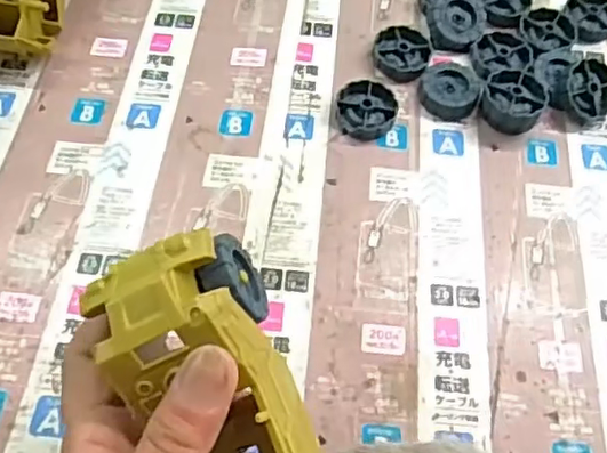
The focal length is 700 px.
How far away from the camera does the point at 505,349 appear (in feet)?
1.229

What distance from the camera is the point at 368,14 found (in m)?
0.490

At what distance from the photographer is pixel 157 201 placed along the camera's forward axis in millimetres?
416

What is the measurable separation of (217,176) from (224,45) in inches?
4.18

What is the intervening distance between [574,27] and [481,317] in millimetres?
228

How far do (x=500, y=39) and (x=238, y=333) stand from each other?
0.316 metres

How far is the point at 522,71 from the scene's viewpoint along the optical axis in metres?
0.458

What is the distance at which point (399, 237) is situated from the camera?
405mm

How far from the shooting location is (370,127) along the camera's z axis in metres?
0.433

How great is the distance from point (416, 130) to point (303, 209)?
94 millimetres

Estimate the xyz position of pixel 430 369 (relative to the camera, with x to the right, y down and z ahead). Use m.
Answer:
(0.067, 0.075, 0.368)

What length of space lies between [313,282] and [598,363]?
6.29 inches

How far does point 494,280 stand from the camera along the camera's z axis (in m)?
0.394

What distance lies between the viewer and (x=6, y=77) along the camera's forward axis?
47.0cm

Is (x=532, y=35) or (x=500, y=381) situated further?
(x=532, y=35)

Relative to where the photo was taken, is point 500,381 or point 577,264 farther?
point 577,264

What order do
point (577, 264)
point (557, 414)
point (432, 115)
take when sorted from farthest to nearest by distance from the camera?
point (432, 115) > point (577, 264) > point (557, 414)

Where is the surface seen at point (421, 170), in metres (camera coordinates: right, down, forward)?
(0.073, -0.035, 0.430)

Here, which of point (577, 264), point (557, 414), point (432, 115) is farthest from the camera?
point (432, 115)

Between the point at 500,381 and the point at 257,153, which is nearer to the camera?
the point at 500,381

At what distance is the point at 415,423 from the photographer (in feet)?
1.162

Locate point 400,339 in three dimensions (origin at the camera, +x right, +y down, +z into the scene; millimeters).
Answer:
(52, 61, 375)

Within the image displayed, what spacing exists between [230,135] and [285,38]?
3.46 inches
